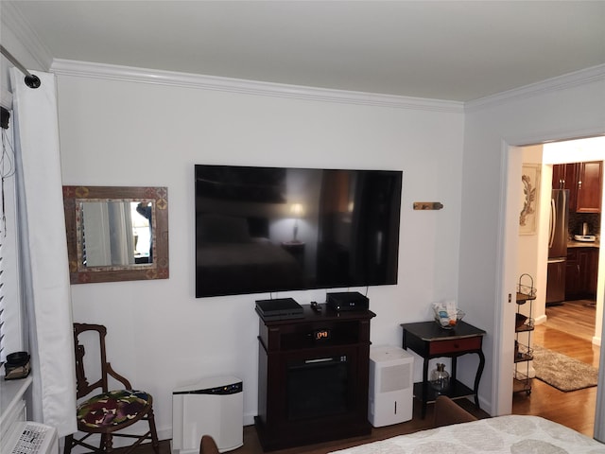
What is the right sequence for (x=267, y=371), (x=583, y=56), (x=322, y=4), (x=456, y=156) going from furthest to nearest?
(x=456, y=156) > (x=267, y=371) > (x=583, y=56) > (x=322, y=4)

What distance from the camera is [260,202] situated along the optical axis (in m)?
3.21

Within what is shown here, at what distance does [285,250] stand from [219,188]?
0.68m

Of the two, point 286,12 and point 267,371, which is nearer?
point 286,12

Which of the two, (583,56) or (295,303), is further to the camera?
(295,303)

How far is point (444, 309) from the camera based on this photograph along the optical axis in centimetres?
378

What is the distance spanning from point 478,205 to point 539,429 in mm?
2049

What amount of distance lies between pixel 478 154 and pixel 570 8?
191cm

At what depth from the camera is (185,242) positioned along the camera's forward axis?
318 cm

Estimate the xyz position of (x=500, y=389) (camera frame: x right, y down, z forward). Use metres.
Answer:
(1.65, 1.35, 3.61)

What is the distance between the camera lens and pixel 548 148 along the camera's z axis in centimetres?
576

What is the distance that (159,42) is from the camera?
2.43 metres

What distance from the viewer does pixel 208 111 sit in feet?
10.4

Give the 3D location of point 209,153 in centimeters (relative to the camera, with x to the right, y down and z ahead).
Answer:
(-68, -54, 318)

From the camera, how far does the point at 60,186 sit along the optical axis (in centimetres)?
229

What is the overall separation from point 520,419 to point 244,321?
195 cm

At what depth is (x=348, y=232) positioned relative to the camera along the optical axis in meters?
3.49

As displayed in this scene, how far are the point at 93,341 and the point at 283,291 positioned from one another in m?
1.39

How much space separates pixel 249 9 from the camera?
2.00 m

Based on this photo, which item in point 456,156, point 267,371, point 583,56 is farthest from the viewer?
point 456,156

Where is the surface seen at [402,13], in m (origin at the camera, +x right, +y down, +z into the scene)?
(0.46, -0.99, 2.01)

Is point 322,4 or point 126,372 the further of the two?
point 126,372

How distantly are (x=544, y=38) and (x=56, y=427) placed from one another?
10.7 feet
